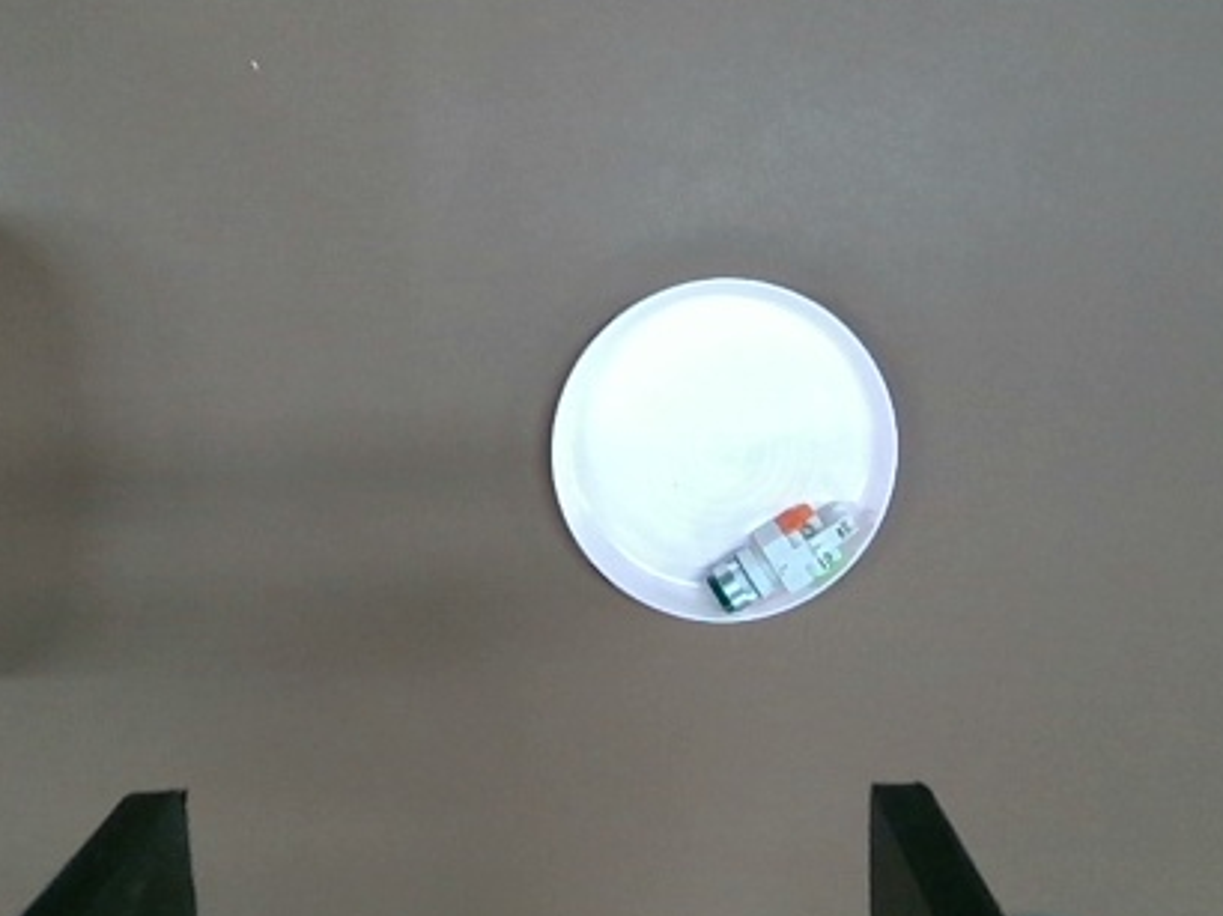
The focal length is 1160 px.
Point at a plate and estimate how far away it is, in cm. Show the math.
Location: (729, 401)
Edges: (553, 450), (896, 450)
Size in pixels = 896 - 553 = 343 px
True size ≈ 18.4 cm
Depth = focal length * true size / size in pixels = 1160 * 18.4 / 343 = 62.2 cm
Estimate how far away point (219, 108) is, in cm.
61.3
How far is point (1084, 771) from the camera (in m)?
0.651
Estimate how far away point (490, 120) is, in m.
0.615
